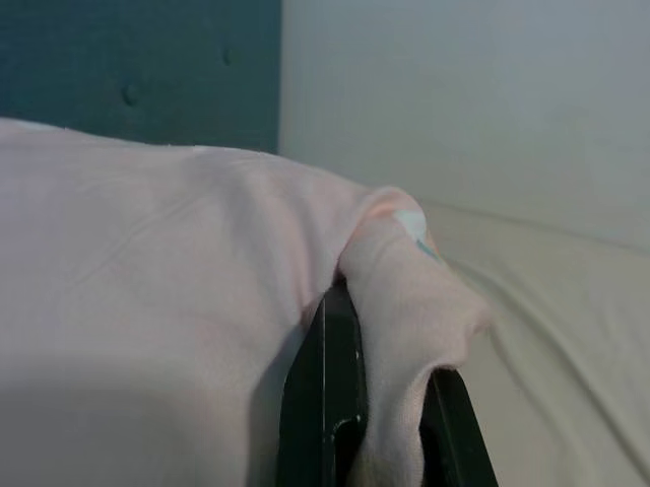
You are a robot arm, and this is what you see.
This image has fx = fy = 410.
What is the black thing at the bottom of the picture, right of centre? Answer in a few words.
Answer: The gripper's two black jaws
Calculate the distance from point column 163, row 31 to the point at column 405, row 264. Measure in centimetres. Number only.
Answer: 47.1
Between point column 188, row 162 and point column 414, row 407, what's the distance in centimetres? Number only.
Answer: 10.7
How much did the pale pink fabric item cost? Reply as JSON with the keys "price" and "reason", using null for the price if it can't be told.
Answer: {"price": null, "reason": "The photo shows no price tag or other sign of what it cost."}
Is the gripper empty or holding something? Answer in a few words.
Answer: Holding pale pink fabric
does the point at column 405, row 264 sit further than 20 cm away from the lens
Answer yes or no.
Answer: no
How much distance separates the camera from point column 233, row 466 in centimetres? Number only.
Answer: 7.0
